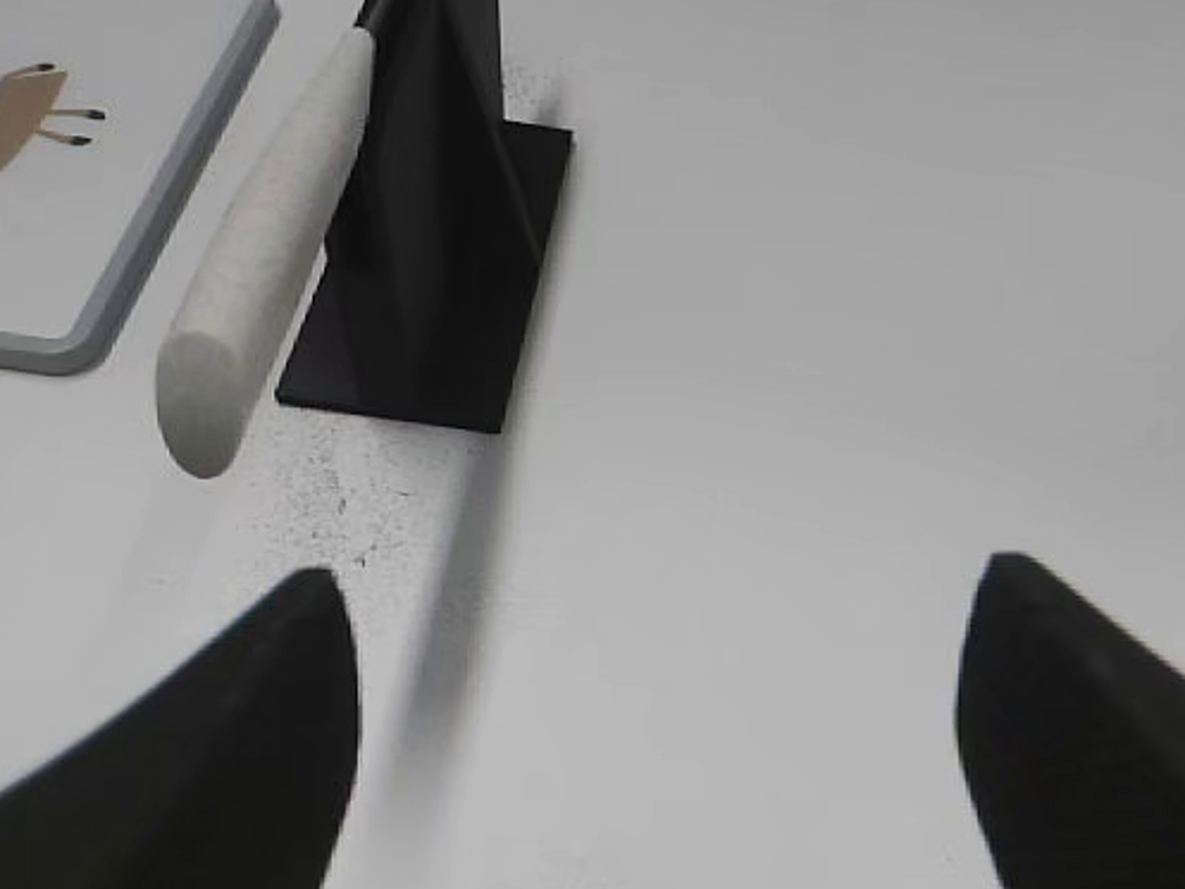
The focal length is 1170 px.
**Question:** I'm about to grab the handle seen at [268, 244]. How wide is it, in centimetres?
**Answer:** 2.2 cm

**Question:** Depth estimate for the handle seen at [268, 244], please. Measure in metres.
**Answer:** 0.256 m

